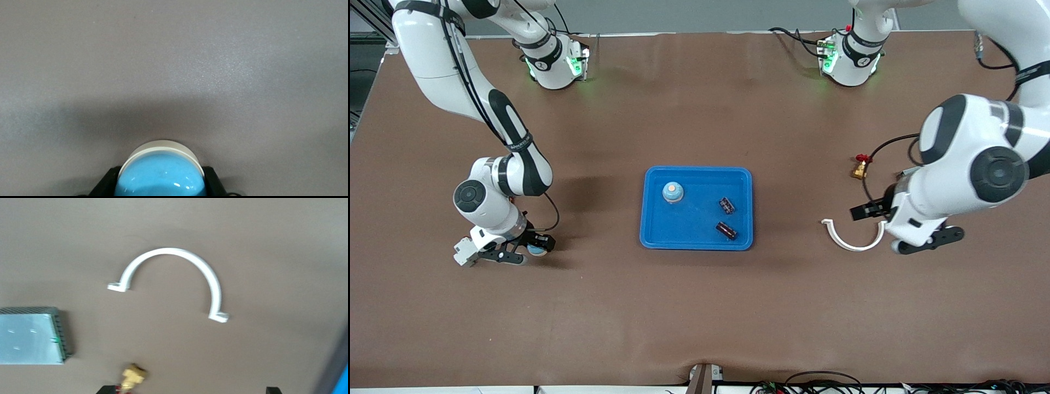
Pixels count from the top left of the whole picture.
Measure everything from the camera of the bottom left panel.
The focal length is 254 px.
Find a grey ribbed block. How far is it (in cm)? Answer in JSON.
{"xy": [28, 335], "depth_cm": 43.7}
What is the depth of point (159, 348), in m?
0.467
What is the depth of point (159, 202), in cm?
38.6
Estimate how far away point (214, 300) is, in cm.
40.2
